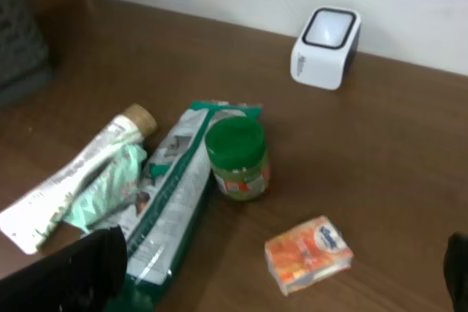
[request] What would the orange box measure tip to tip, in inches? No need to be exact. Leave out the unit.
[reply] 3
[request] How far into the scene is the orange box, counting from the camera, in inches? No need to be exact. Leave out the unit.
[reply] 13
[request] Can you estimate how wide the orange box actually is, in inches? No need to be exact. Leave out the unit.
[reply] 2
